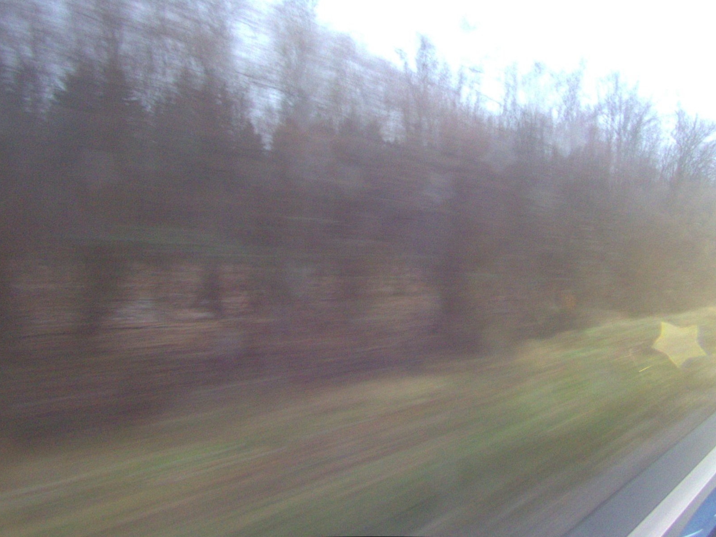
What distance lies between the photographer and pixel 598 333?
10203 millimetres

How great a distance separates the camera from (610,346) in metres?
8.57

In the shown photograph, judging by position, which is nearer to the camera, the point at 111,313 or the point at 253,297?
the point at 111,313

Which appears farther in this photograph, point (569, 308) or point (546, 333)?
point (569, 308)

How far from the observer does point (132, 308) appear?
6480mm

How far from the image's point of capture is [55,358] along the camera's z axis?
9.40 m

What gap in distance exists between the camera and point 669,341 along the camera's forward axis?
9273 millimetres

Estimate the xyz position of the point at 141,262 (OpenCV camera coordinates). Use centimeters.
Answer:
(-287, -8, 602)

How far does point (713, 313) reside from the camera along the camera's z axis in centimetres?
1399

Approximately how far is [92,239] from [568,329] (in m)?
10.7

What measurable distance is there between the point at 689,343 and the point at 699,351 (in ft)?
2.38

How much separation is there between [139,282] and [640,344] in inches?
373

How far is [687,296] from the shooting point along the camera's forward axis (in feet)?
58.1

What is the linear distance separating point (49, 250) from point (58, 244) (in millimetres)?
257

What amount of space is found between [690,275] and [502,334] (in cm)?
1354

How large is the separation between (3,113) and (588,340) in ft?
34.2

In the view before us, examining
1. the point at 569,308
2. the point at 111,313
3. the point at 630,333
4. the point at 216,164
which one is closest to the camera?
the point at 111,313

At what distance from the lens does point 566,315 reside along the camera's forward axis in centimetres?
1274

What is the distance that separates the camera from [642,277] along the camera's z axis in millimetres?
15252

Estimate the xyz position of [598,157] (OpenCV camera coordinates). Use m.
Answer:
(8.44, -3.75, 15.18)

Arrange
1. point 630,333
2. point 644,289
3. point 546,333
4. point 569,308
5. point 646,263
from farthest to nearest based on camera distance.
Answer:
point 644,289 → point 646,263 → point 569,308 → point 546,333 → point 630,333

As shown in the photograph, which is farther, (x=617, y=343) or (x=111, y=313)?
(x=617, y=343)

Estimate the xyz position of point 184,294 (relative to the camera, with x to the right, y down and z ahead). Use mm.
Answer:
(-2244, 325, 5864)
